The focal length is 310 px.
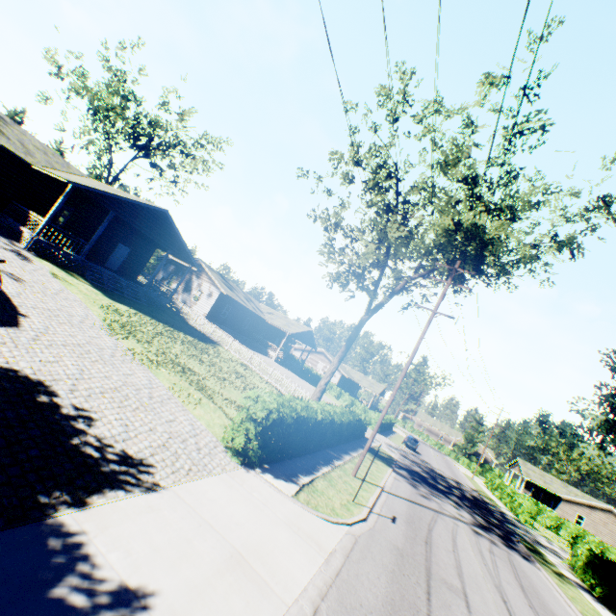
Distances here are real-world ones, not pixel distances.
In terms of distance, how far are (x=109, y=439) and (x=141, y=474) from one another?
1155 mm

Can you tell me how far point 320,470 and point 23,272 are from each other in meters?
15.1

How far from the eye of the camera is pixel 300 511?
8.54 meters

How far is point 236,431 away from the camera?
9.55 metres

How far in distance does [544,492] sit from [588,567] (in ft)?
141

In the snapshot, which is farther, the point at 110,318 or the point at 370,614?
the point at 110,318

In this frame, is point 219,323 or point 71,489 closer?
point 71,489

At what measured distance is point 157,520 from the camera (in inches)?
215

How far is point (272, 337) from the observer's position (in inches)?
1913

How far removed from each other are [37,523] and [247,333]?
38.5m

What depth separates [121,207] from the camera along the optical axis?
19.6 m

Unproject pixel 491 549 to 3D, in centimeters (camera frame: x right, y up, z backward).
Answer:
(930, -1223, -1562)

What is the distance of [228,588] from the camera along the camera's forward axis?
4863 millimetres

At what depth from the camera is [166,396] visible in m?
10.7

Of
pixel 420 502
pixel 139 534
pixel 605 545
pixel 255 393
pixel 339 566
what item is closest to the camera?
pixel 139 534

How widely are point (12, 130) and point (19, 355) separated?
21.1 metres

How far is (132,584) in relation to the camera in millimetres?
4113

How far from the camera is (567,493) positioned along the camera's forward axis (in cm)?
4769

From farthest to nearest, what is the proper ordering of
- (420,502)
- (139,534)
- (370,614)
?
(420,502)
(370,614)
(139,534)

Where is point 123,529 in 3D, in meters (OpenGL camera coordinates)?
(-2.94, -3.53, -4.91)

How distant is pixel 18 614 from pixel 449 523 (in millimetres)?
18451

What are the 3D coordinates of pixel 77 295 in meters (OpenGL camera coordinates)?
(-11.06, 0.58, -14.78)
